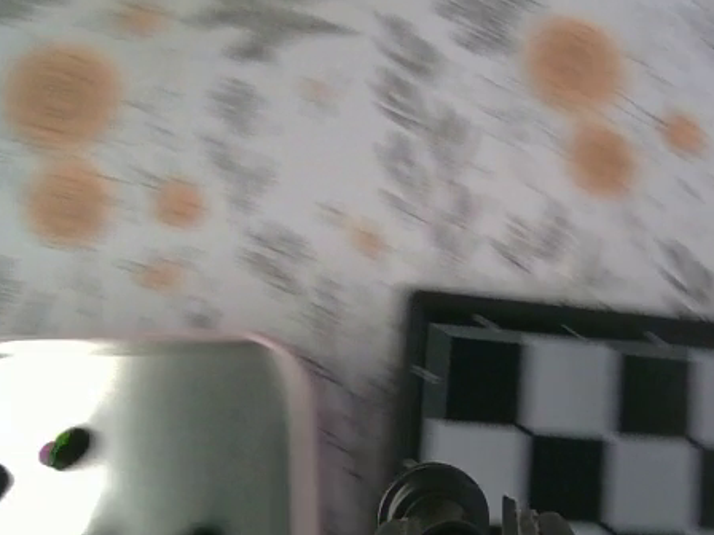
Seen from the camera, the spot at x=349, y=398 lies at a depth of 24.8cm.
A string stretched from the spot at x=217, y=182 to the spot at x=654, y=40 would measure 18.5cm.
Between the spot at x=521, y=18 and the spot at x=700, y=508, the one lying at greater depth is the spot at x=521, y=18.
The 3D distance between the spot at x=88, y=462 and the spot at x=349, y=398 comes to 9.0cm.
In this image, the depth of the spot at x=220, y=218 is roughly 26.2cm.
